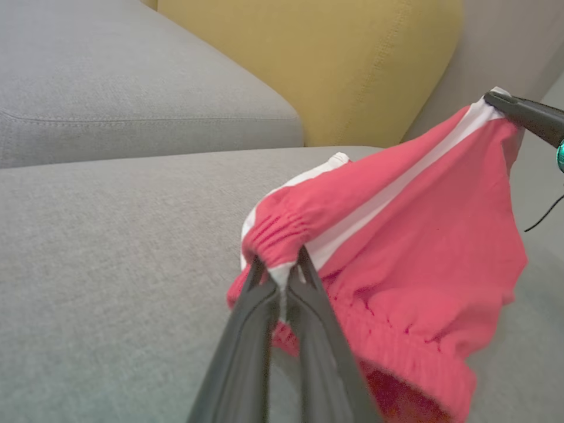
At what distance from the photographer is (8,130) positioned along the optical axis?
0.318 m

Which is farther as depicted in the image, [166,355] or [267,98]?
[267,98]

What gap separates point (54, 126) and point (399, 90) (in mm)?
677

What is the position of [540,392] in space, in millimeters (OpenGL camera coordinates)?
(187, -131, -193)

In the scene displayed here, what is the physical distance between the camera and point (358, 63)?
59.6 cm

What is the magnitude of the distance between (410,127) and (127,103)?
0.734m

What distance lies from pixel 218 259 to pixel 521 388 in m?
0.230

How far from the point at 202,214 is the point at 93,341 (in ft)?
0.373

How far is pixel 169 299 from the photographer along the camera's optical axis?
154 millimetres

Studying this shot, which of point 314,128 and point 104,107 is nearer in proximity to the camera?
point 104,107

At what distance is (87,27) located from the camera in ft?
1.856

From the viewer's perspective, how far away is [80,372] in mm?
115

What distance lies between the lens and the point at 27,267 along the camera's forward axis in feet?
0.481

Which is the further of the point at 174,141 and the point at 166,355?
the point at 174,141

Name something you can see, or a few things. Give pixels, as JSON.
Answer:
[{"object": "garment", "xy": [422, 235]}]

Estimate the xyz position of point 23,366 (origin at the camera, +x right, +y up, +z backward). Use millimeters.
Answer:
(-107, -64, -110)

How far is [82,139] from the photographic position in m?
0.364

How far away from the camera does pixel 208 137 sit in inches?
19.68
